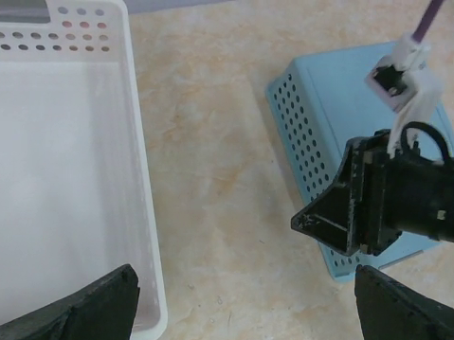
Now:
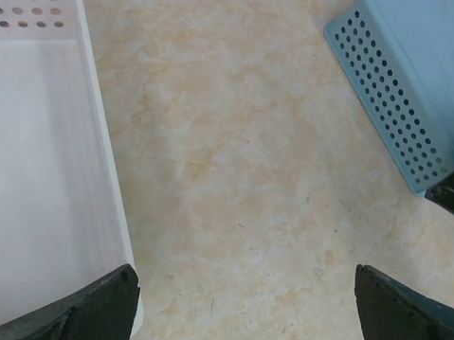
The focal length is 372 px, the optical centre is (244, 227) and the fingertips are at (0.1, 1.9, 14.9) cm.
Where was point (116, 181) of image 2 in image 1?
[149, 192]
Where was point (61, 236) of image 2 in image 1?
[93, 242]
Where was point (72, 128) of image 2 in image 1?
[110, 142]
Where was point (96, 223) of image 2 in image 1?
[126, 232]
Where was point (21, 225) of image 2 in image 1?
[58, 231]
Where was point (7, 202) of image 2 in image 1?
[46, 207]
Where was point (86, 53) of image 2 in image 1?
[129, 73]
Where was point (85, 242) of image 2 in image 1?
[116, 250]
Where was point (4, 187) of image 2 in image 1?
[45, 194]
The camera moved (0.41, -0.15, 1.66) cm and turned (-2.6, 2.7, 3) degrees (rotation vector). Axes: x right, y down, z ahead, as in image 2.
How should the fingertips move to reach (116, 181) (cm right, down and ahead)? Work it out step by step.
Match in image 1: (149, 192)
Lens distortion: small, but the point shifts too little to triangulate reliably
Estimated depth ≈ 27.3 cm
Right of the camera = (x - centre x) · depth / focal length = (116 - 244) · 27.3 / 372 = -9.4 cm
Down from the camera = (y - centre y) · depth / focal length = (181 - 227) · 27.3 / 372 = -3.4 cm
From the fingertips = (right, down, depth) - fingertips = (-9.4, -3.4, 27.3) - (0.1, 1.9, 14.9) = (-9.5, -5.3, 12.4) cm
Between the fingers? no
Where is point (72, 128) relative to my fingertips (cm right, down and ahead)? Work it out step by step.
Match in image 1: (110, 142)
Lens distortion: small, but the point shifts too little to triangulate reliably
Estimated depth ≈ 33.7 cm
Right of the camera ≈ -15.8 cm
Down from the camera ≈ -9.1 cm
From the fingertips = (right, down, depth) - fingertips = (-15.8, -9.1, 33.7) - (0.1, 1.9, 14.9) = (-15.9, -11.0, 18.8) cm
Between the fingers? no
